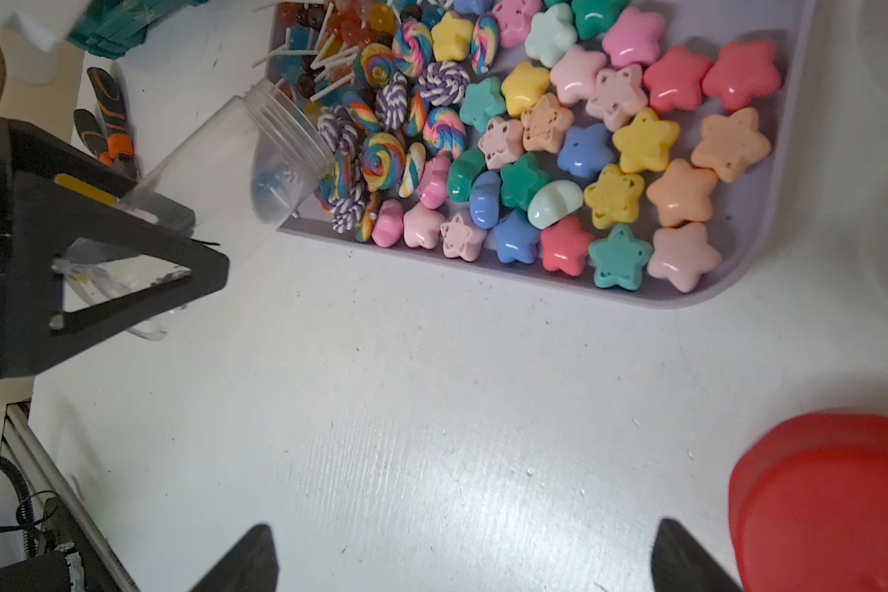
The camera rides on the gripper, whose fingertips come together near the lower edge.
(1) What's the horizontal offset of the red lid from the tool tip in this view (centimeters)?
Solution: 11.2cm to the right, more or less.
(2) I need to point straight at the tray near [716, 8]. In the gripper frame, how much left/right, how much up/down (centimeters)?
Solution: Shift 9.8cm to the right and 9.4cm up.
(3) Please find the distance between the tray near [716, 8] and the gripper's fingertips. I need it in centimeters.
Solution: The fingertips are 19.6cm from the tray near [716, 8].
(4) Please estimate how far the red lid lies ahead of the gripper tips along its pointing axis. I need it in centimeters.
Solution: Something like 1.9cm.
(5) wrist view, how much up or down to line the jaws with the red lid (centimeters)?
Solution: It's 2.8cm down.
